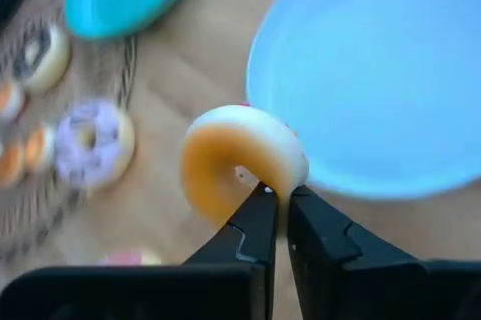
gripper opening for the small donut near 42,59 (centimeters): 8.3
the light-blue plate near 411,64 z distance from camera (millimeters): 204
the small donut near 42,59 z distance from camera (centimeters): 38.5
